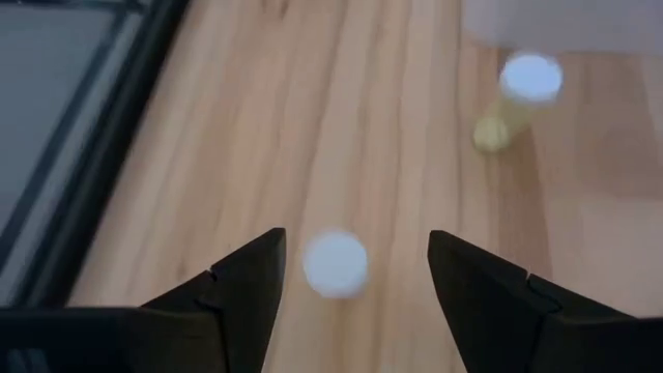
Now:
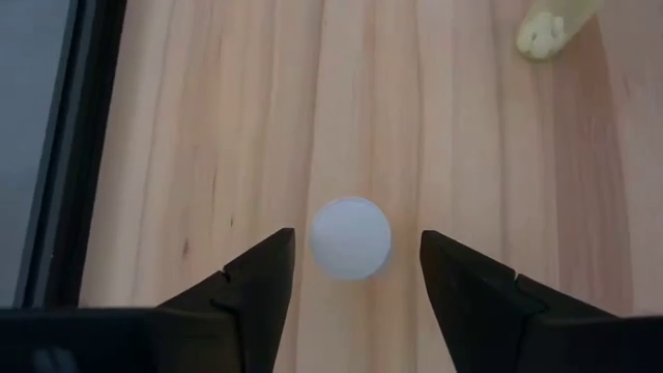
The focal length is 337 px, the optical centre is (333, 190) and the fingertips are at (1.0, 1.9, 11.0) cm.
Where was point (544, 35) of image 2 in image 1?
[492, 134]
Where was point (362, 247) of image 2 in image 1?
[346, 267]
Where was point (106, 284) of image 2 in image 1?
[99, 290]
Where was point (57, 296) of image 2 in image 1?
[51, 298]
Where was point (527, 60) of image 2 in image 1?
[481, 152]
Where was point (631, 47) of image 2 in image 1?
[554, 152]
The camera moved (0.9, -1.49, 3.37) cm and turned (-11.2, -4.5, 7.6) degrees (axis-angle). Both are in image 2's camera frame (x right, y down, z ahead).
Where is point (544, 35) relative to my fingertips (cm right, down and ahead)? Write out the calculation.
In image 1: (492, 134)
Lens distortion: small
With the camera's turn undone = (492, 134) rotated by (11.2, 4.5, -7.6) degrees = (522, 34)
Disparity in x = 522 - 544 = -22 px
Pixels from centre = 522 - 333 = 189 px
Depth = (focal length × move right - pixels from centre × move ahead) / disparity = (337 × 0.9 - 189 × 3.37) / (-22) = (303.3 - 636.93) / (-22) = -333.63 / (-22) = 15.2 cm
Right of the camera = (x - centre x) × depth / focal length = (544 - 333) × 15.2 / 337 = 9.5 cm
Down from the camera = (y - centre y) × depth / focal length = (35 - 190) × 15.2 / 337 = -7.0 cm
From the fingertips = (right, down, depth) - fingertips = (9.5, -7.0, 15.2) - (1.0, 1.9, 11.0) = (8.5, -8.9, 4.2) cm
Would the fingertips close on that exact spot? no
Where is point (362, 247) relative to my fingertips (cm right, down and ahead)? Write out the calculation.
In image 1: (346, 267)
Lens distortion: small
With the camera's turn undone = (346, 267) rotated by (11.2, 4.5, -7.6) degrees = (378, 196)
Disparity in y = 196 - 247 = -51 px
Pixels from centre = 196 - 190 = 6 px
Depth = (focal length × move down - pixels from centre × move ahead) / disparity = (337 × (-1.49) - 6 × 3.37) / (-51) = (-502.13 - 20.22) / (-51) = -522.35 / (-51) = 10.2 cm
Right of the camera = (x - centre x) × depth / focal length = (362 - 333) × 10.2 / 337 = 0.9 cm
Down from the camera = (y - centre y) × depth / focal length = (247 - 190) × 10.2 / 337 = 1.7 cm
From the fingertips = (right, down, depth) - fingertips = (0.9, 1.7, 10.2) - (1.0, 1.9, 11.0) = (-0.1, -0.2, -0.8) cm
Would the fingertips close on that exact spot? yes
